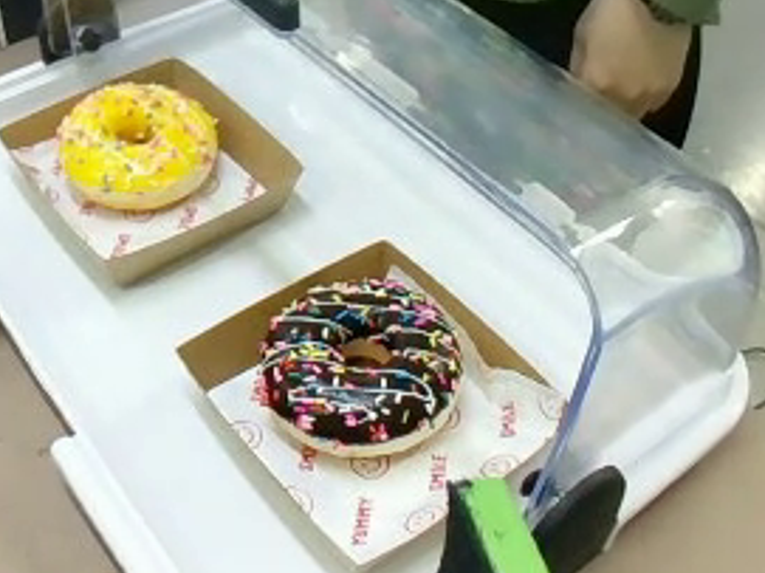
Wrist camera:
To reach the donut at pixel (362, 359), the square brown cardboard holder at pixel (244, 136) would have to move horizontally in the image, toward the right.
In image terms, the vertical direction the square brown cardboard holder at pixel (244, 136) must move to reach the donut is down.
